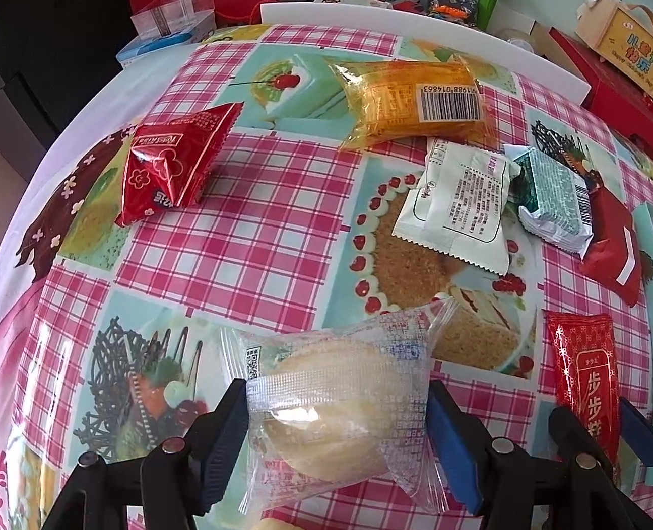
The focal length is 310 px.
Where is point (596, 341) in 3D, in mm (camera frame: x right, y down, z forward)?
(154, 37, 123)

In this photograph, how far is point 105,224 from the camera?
0.172 meters

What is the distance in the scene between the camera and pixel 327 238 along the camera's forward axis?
16.0 cm

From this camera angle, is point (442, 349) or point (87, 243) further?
point (87, 243)

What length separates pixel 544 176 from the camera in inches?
6.08

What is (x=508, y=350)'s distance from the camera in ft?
0.439

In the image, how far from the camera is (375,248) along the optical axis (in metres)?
0.157

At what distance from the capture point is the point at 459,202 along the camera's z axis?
5.90 inches

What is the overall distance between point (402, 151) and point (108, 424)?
0.239 metres

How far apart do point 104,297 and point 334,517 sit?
172 mm

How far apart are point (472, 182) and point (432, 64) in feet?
0.267

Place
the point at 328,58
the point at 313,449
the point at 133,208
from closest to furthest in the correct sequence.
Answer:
the point at 313,449
the point at 133,208
the point at 328,58

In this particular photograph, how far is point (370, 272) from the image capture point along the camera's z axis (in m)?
0.152

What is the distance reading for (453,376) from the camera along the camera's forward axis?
0.130 metres

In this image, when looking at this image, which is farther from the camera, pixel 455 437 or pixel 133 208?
pixel 133 208

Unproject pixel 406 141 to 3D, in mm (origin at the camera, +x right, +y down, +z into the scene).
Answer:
(53, -84, 193)

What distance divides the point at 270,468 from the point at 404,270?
0.364 ft

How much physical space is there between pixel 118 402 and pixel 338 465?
12.0 cm

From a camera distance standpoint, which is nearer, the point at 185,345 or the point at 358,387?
the point at 358,387

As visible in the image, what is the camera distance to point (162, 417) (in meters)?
0.123

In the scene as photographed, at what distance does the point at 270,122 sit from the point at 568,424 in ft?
0.840

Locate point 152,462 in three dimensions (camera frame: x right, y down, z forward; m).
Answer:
(-0.044, 0.048, 0.057)

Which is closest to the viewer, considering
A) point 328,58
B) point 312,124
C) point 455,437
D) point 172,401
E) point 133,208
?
point 455,437
